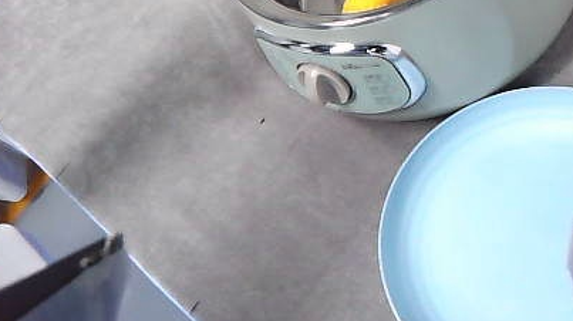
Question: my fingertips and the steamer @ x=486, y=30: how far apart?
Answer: About 28.5 cm

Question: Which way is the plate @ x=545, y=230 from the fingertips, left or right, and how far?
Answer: 12.0 cm right

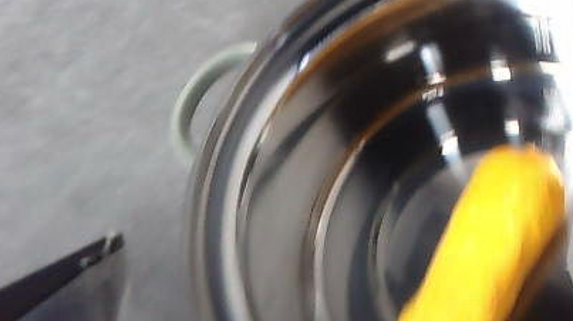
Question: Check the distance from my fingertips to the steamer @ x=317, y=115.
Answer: About 17.5 cm

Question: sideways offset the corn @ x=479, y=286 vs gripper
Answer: 5.1 cm right

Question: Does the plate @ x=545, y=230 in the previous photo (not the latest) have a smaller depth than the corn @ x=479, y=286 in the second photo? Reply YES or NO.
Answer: NO

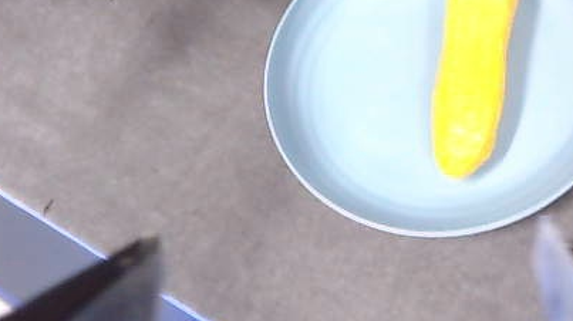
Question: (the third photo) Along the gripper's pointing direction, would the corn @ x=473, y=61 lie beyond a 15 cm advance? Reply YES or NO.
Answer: YES

